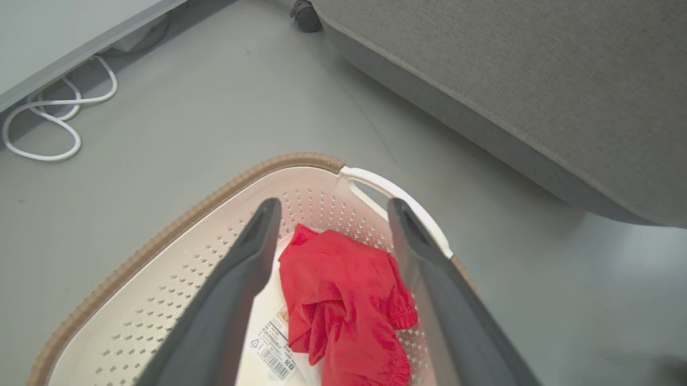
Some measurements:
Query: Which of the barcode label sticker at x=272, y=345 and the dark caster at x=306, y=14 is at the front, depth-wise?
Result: the barcode label sticker
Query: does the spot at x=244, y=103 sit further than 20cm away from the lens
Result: yes
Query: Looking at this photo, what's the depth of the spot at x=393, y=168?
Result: 43.3cm
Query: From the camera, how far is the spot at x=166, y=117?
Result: 45.2cm
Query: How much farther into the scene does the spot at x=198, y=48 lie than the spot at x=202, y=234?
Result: 27.7cm
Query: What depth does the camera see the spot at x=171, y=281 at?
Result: 25.0cm
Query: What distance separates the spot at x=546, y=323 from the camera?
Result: 34.5cm
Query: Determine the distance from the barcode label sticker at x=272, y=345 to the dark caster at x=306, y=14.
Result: 55.4cm
